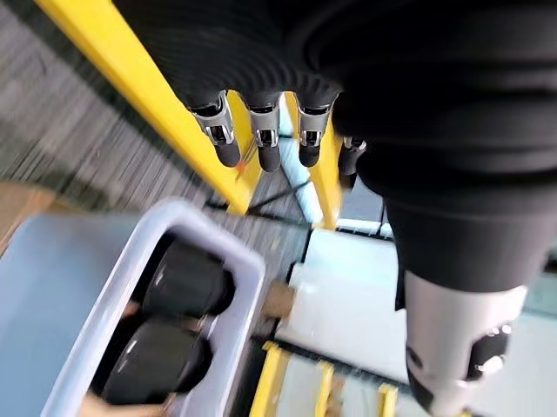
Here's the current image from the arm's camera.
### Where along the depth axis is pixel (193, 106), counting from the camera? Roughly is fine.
11 centimetres

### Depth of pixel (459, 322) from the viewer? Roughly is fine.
6 centimetres

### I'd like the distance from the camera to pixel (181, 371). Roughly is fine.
46 centimetres

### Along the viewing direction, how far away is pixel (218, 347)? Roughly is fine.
56 centimetres

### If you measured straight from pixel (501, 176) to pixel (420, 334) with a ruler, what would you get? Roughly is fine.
4 centimetres

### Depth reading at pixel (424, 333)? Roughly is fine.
7 centimetres

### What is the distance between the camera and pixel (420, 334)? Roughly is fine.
7 centimetres

